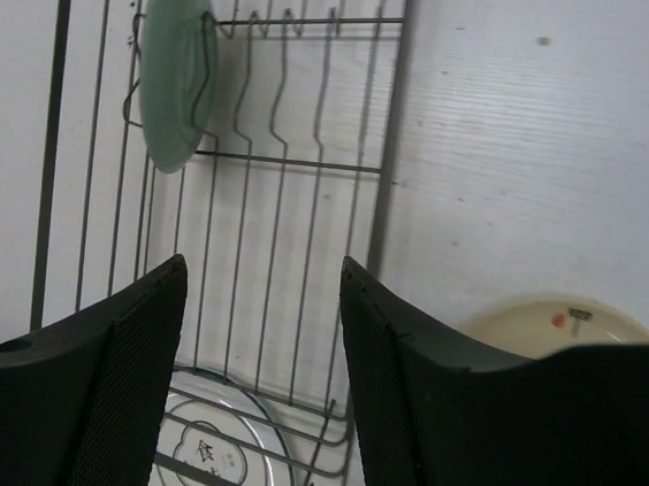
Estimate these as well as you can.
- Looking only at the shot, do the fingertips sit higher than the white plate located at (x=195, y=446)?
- yes
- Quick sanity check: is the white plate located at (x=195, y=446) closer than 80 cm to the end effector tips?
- yes
